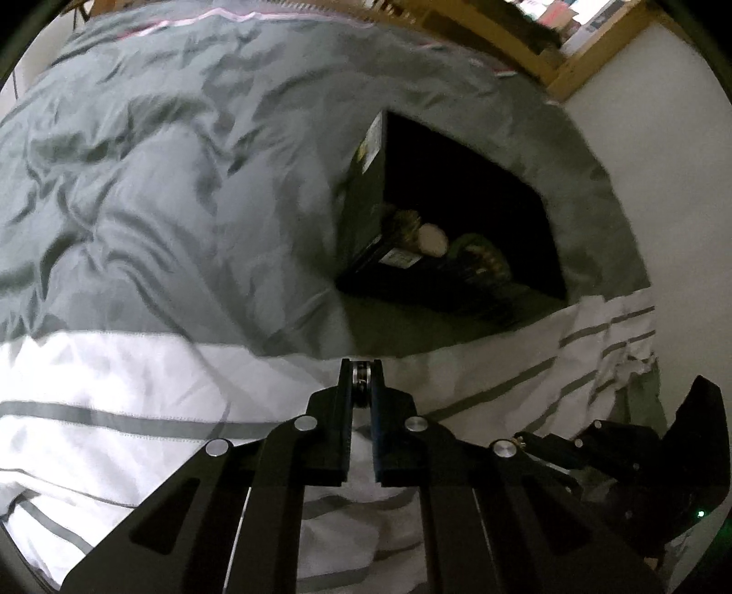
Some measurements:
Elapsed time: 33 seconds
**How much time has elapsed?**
33 seconds have elapsed.

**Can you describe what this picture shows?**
A black gripper points toward an open black box that sits on rumpled grey and white striped bedding, with a pale wall to the right.

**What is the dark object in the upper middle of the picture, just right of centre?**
It is an open black box with a picture on its side.

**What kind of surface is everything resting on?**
Rumpled bedding

**I want to know how far the grey-and-white striped duvet at [137, 229] is from the camera. Answer in inches. Roughly is fine. Tell me briefly.**
Estimated at 5 in.

